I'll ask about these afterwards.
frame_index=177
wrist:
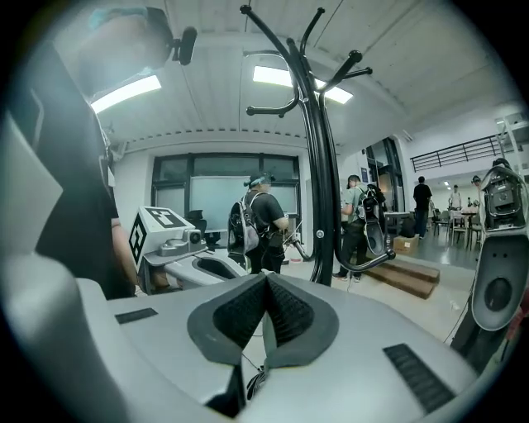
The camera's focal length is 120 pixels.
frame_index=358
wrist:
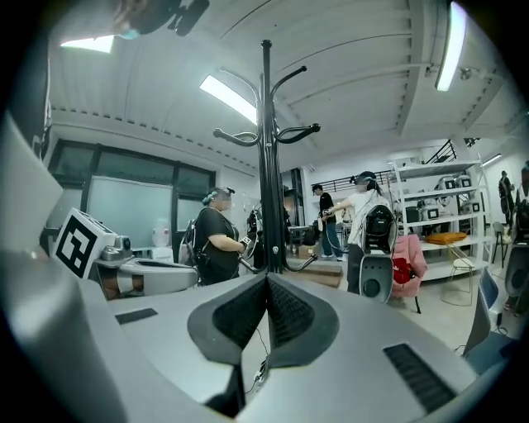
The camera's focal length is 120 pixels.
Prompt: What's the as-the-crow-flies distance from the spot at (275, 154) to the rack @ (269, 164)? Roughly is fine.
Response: Roughly 3 centimeters in a straight line.

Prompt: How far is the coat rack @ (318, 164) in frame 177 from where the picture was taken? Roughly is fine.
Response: 19 centimeters or so.

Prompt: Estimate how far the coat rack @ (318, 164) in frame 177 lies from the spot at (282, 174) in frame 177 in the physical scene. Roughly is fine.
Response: Approximately 296 centimeters.

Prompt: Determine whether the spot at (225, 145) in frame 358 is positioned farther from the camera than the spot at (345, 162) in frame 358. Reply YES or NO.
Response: NO

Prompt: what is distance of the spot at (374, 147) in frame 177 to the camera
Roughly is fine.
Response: It's 352 centimeters away.

